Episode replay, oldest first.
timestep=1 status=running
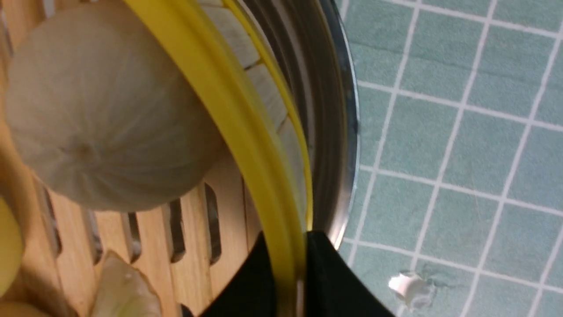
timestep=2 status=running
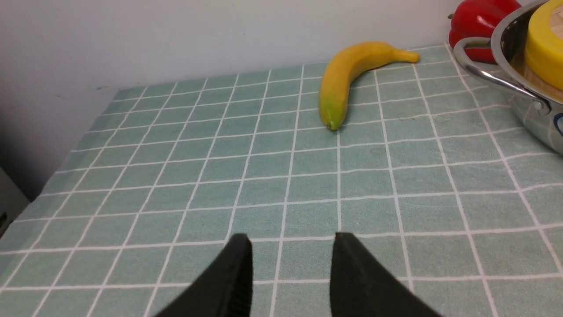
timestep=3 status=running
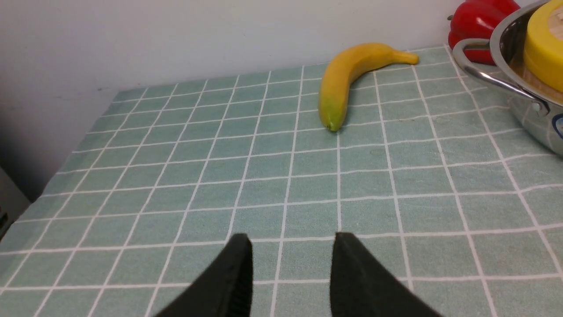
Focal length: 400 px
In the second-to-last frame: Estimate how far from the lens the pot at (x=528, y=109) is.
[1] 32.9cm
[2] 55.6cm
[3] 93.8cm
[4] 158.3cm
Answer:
1
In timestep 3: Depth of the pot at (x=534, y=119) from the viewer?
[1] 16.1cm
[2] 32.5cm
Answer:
2
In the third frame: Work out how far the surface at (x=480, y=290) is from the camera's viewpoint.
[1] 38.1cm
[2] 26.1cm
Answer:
2
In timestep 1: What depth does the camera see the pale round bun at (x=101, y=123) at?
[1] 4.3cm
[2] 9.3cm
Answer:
2
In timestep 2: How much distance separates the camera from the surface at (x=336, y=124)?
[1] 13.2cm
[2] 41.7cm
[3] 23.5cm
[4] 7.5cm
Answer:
2
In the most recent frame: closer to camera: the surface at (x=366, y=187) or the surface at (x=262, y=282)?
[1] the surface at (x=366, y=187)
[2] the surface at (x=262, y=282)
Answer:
2
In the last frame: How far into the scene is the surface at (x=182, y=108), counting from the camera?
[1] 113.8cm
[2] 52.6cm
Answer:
2
